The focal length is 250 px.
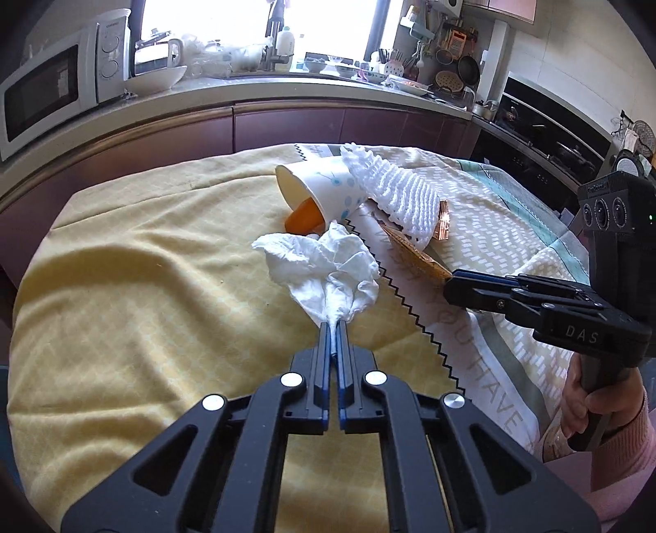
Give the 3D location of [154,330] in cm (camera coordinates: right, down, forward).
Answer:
(-11.6, 4.3, 13.3)

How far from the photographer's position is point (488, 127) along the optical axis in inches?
42.86

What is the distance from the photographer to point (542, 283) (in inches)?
5.55

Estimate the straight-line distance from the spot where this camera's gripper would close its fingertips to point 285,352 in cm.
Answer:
3.3

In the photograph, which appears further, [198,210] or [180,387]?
[198,210]

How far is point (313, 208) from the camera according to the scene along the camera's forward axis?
0.209 m

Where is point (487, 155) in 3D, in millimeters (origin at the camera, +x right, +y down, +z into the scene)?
(933, -653, 1188)

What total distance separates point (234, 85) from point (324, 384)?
22.89 inches

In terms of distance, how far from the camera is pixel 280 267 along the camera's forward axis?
0.138 m

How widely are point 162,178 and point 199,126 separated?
0.260 metres

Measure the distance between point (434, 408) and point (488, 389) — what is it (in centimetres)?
11.7

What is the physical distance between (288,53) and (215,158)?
3.007 ft

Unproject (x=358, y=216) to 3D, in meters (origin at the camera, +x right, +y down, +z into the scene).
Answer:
(0.028, -0.050, 0.257)

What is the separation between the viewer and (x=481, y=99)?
1.328 meters

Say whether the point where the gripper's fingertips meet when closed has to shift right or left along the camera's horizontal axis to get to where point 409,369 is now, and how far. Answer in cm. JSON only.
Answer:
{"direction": "right", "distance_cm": 5.1}

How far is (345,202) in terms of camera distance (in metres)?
0.221

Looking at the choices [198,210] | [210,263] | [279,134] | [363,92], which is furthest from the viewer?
[363,92]

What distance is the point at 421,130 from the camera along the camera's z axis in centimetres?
95.3

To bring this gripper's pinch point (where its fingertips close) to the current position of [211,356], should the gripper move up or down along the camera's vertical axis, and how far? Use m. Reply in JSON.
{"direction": "down", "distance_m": 0.019}

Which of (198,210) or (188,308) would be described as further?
(198,210)

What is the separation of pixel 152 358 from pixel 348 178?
0.695ft

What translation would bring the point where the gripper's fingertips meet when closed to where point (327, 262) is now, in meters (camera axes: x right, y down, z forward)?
(-0.002, -0.036, 0.007)

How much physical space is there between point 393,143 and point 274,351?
3.154 feet

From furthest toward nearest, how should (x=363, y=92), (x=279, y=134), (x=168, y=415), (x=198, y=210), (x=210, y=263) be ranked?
(x=363, y=92), (x=279, y=134), (x=198, y=210), (x=210, y=263), (x=168, y=415)

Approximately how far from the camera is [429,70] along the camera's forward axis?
130.9 cm

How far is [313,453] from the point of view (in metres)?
0.105
